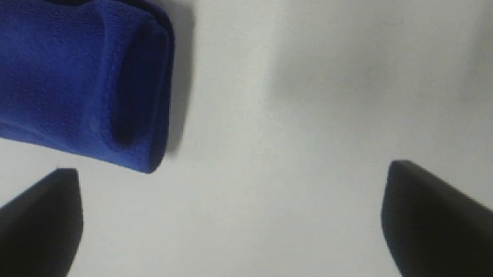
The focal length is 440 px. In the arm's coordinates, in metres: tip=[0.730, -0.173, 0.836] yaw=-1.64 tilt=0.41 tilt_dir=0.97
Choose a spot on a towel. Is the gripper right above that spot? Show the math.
Towel: at (45, 88)
Going straight down, the gripper lands at: (290, 124)
Gap right in the image ≈ -0.104 m
Gap up in the image ≈ 0.016 m
Image right, in the arm's axes = (cos(yaw), sin(yaw)) = (cos(-1.64), sin(-1.64)) = (-0.069, -0.998)
Image up, in the arm's axes = (-sin(yaw), cos(yaw)) = (0.998, -0.069)
Move = gap right · image right + gap up · image up = -0.104 · (-0.069, -0.998) + 0.016 · (0.998, -0.069) = (0.023, 0.103) m
Target = tip + move = (0.730, -0.173) + (0.023, 0.103) = (0.753, -0.070) m
Length of the move = √(0.023² + 0.103²) = 0.106 m
Lined up (within 0.02 m)? 0.106 ≥ 0.02, so no
